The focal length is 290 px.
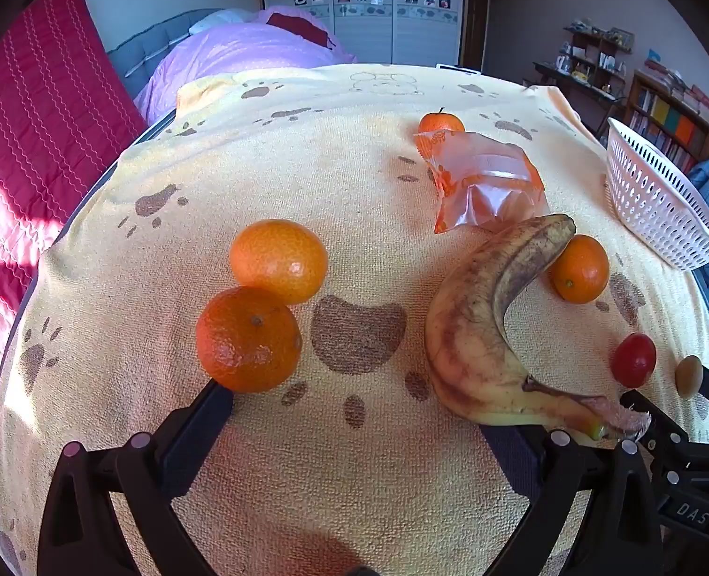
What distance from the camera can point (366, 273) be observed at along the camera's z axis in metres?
0.14

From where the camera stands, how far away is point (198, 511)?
75 mm

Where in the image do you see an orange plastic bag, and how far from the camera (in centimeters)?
[484,183], 13.0 centimeters

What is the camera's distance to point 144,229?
0.560ft

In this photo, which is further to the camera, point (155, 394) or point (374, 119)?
point (374, 119)

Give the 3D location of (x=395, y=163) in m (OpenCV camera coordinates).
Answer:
(0.031, -0.095, 0.204)

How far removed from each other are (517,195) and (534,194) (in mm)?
15

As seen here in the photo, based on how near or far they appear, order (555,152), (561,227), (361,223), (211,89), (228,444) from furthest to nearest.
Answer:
1. (211,89)
2. (555,152)
3. (361,223)
4. (561,227)
5. (228,444)

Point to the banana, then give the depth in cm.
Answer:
(484,315), 9.2 cm

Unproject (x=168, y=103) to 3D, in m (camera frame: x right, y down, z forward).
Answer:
(-0.773, -0.782, 0.837)

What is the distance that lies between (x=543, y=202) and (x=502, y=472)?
144mm

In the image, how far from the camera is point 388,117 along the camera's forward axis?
9.60 inches

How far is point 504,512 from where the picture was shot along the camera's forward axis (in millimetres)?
75

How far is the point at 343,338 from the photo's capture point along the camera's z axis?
4.90 inches

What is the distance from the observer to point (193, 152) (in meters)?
0.23

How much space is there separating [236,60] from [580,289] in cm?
113.1

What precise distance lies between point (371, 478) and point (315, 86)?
0.43 metres

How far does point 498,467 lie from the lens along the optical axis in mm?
88

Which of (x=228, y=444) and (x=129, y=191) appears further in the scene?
(x=129, y=191)
